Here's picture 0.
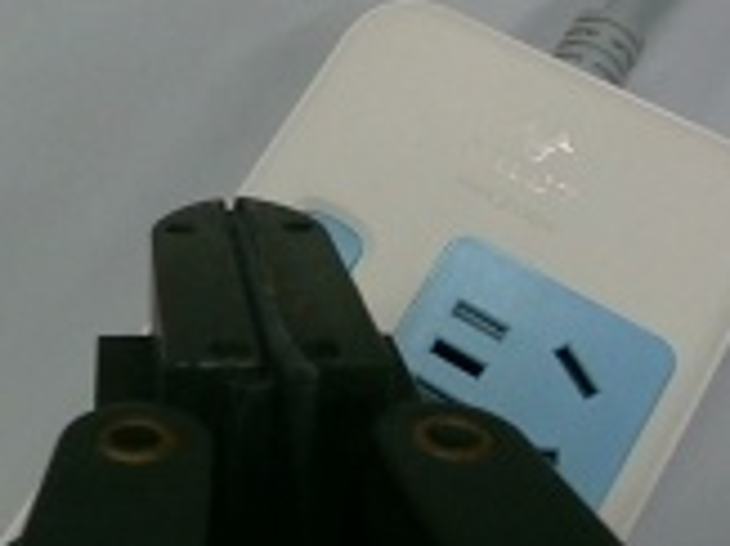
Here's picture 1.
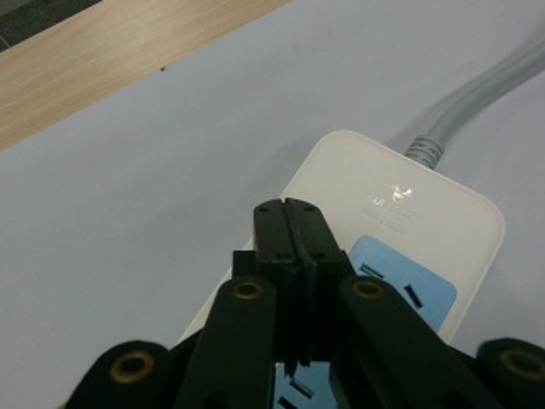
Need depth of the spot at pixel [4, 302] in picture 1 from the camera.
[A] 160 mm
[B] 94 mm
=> A
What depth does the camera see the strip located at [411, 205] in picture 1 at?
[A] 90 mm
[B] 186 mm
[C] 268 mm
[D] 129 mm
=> D
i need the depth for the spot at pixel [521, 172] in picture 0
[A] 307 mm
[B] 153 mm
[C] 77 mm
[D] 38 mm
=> B
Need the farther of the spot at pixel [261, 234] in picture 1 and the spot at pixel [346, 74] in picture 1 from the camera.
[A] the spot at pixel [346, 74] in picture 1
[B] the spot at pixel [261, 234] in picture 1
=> A
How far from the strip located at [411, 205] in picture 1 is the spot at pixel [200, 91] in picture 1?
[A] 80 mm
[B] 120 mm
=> B
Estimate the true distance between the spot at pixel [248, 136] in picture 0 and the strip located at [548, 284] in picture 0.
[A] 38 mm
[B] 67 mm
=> B
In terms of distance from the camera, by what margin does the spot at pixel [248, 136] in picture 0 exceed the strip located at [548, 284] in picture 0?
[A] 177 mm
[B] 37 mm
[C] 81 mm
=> B
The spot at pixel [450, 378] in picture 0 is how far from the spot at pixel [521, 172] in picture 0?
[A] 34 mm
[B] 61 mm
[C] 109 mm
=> A
